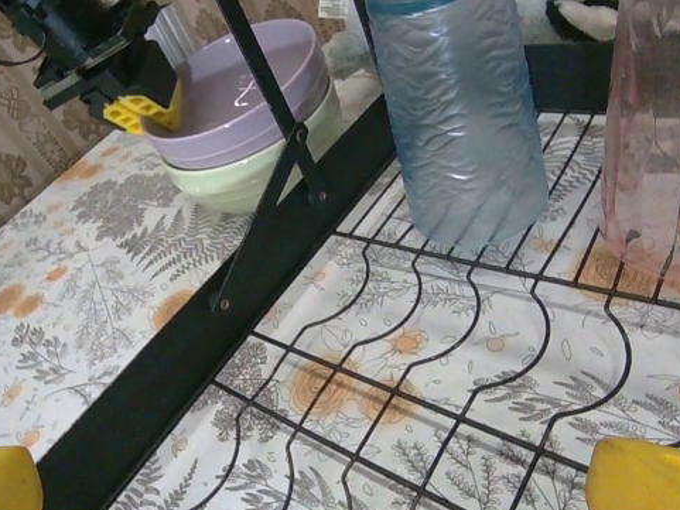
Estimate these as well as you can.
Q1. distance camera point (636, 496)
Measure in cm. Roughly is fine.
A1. approximately 8 cm

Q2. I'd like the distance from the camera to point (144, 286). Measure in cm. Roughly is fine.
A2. approximately 44 cm

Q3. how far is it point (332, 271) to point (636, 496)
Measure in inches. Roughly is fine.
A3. approximately 12 in

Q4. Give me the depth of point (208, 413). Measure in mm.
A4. approximately 329 mm

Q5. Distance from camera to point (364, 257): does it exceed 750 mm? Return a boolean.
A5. false

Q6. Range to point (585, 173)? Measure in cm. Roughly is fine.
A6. approximately 37 cm

